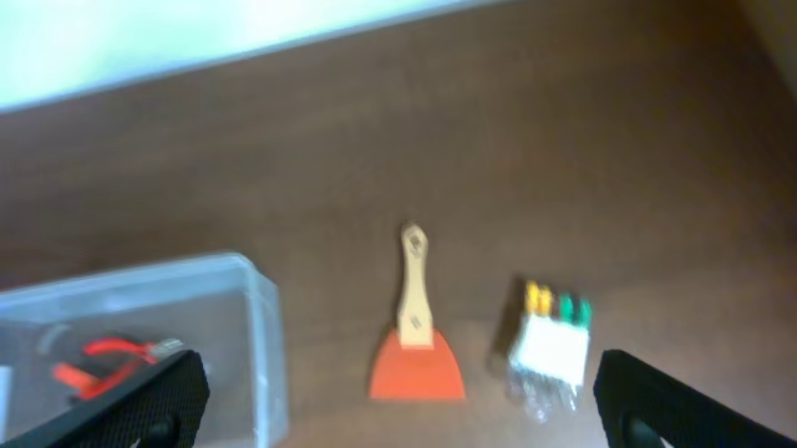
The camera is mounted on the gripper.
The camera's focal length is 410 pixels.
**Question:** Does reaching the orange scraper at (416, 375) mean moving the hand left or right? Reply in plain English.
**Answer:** Relative to the gripper, the orange scraper at (416, 375) is on the right.

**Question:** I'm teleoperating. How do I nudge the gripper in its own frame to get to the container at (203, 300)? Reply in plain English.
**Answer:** In the end effector's own frame, reaching the container at (203, 300) takes a move of 22.3 centimetres left, 20.4 centimetres down and 31.2 centimetres forward.

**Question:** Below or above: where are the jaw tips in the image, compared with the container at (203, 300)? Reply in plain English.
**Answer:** The jaw tips appear below the container at (203, 300) in the image.

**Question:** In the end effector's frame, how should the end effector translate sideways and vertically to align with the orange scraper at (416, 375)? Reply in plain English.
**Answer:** To line the gripper up with the orange scraper at (416, 375) in its own frame, it should move 2.1 centimetres right and 24.5 centimetres down.

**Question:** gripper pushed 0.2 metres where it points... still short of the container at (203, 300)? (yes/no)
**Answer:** yes

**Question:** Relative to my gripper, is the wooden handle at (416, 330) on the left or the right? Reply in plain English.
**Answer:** With respect to the fingers, the wooden handle at (416, 330) is located on the right.

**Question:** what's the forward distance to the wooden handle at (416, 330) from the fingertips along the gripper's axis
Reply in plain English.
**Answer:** The along-axis distance from the fingertips to the wooden handle at (416, 330) works out to 26.6 centimetres.

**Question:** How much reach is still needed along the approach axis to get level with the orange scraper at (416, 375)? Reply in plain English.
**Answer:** Along where the gripper points, the separation between its tips and the orange scraper at (416, 375) is 24.3 centimetres.

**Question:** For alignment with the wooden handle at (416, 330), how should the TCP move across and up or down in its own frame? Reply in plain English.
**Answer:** To center the wooden handle at (416, 330) on the tool axis, the gripper moves 2.1 centimetres right and 20.6 centimetres down.

